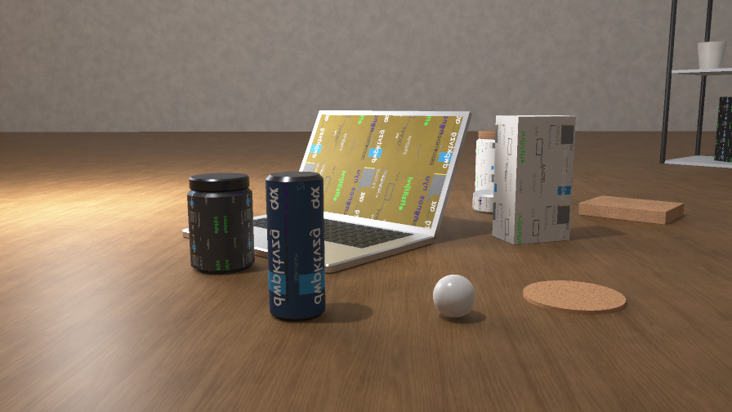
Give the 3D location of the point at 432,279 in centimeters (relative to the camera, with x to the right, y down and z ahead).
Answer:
(7.6, 8.3, 69.9)

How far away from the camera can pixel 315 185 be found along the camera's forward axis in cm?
54.9

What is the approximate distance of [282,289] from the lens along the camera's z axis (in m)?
0.56

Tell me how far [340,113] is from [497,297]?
21.49 inches

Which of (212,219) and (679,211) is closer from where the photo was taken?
(212,219)

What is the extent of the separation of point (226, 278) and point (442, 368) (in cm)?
32.8

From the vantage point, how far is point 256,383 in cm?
44.0

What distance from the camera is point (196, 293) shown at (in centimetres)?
65.1

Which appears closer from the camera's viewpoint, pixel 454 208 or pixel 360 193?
pixel 360 193

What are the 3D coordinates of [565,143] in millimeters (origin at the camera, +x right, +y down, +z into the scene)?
(281, -88, 863)

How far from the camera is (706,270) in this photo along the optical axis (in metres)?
0.73

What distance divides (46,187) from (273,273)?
3.797 ft

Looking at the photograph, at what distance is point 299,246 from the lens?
54.9cm

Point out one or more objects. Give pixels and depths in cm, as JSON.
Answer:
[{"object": "laptop", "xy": [379, 181], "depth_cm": 96.7}, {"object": "can", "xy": [296, 245], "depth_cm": 54.8}, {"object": "box", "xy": [631, 209], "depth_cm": 103.2}, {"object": "coaster", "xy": [574, 297], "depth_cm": 61.9}]

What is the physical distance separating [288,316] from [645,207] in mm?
734

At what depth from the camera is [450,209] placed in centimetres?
115.3

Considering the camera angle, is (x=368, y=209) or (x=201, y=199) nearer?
(x=201, y=199)

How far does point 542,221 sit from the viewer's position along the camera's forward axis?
872mm
